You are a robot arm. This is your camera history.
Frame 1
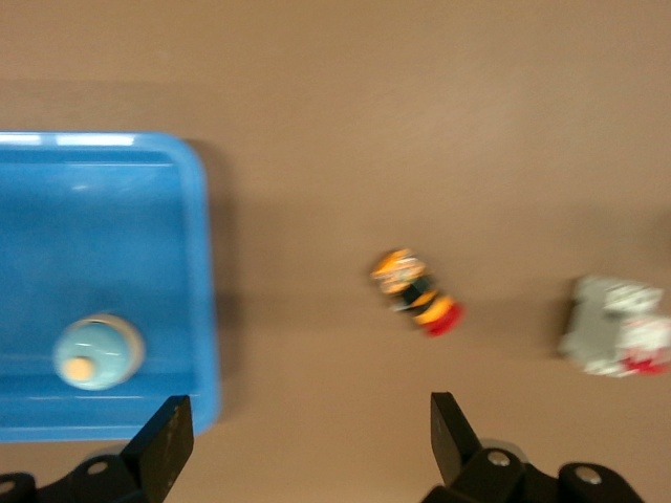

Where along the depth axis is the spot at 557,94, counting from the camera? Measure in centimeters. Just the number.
33.6
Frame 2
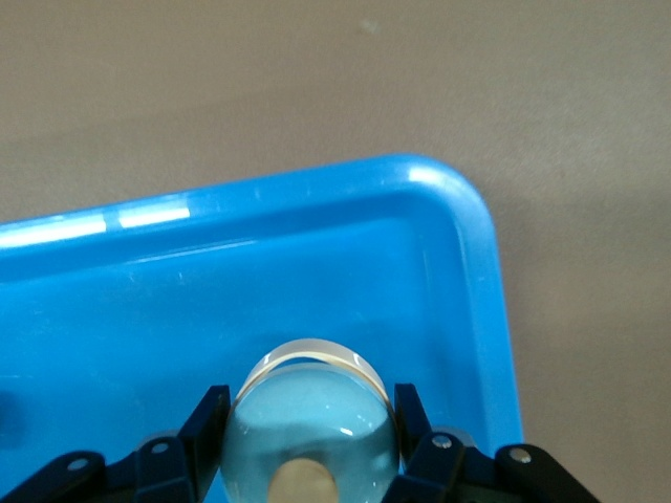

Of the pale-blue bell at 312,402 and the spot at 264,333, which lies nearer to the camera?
pale-blue bell at 312,402
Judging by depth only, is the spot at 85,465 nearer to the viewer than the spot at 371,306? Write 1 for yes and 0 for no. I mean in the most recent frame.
1
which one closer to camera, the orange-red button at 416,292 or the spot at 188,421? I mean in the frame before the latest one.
spot at 188,421
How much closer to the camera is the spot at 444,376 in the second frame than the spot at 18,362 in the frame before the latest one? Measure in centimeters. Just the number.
18.1
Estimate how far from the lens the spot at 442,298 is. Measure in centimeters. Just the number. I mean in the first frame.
34.4
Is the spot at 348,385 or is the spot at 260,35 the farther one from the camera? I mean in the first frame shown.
spot at 348,385
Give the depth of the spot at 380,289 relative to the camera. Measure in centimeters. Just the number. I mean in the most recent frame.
18.8
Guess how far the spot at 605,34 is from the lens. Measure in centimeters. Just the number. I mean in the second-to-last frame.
32.7
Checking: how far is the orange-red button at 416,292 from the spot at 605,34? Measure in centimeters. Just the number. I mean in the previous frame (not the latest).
26.1
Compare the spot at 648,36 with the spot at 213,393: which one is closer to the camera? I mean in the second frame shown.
spot at 213,393
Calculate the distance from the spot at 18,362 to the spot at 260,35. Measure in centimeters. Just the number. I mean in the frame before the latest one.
36.2
